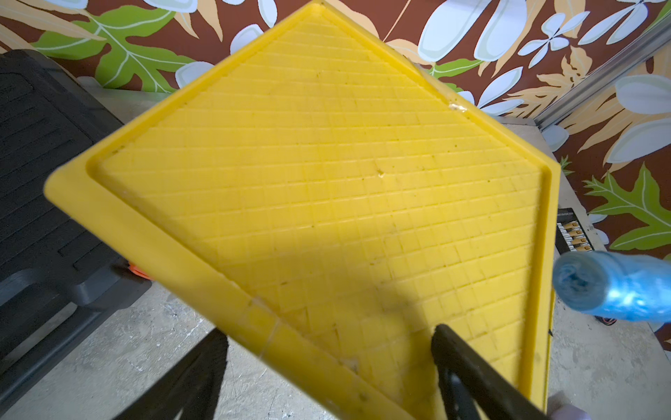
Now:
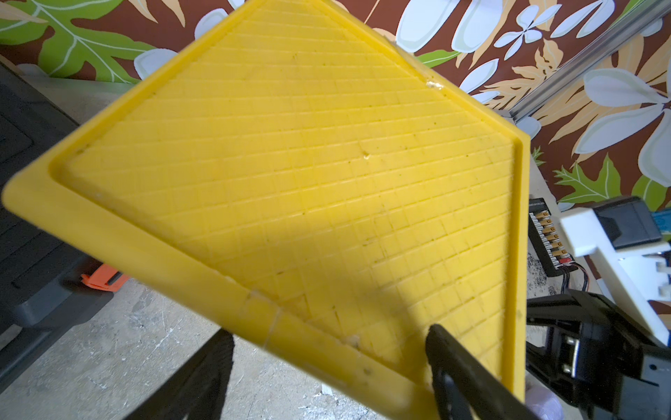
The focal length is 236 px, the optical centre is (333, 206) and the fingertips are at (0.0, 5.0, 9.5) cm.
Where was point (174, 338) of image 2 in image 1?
[203, 328]
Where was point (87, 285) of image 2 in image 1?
[132, 272]
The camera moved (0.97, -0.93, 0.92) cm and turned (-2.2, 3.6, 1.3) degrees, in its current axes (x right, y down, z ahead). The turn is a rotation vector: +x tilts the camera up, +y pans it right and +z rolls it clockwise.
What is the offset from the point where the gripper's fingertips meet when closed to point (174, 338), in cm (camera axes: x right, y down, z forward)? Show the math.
In image 1: (203, 328)
Lens distortion: small, but non-square pixels can throw off triangulation
Depth ≈ 24.8 cm
Right of the camera ≈ -16.7 cm
Down from the camera ≈ 13.0 cm
From the fingertips = (right, down, depth) − fingertips = (-16.7, 13.0, 24.8) − (0.0, 5.0, 9.5) = (-16.7, 8.0, 15.3) cm
If I closed now, would that point be between the fingertips? no
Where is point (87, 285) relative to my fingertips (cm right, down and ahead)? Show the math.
In image 1: (132, 272)
Lens distortion: small
Corrected for the turn = (132, 272) rotated by (2.2, -3.6, -1.3) degrees = (109, 271)
Shift in x = 109 − 87 = 22 px
Pixels from centre = 109 − 333 = -224 px
Depth = (focal length × move right − pixels from centre × move ahead) / shift = (236 × 0.97 − (-224) × 0.92) / 22 = (228.92 − (-206.08)) / 22 = 435 / 22 = 19.8 cm
Right of the camera ≈ -20.8 cm
Down from the camera ≈ 6.2 cm
From the fingertips = (right, down, depth) − fingertips = (-20.8, 6.2, 19.8) − (0.0, 5.0, 9.5) = (-20.8, 1.2, 10.3) cm
If I closed now, would that point be between the fingertips? no
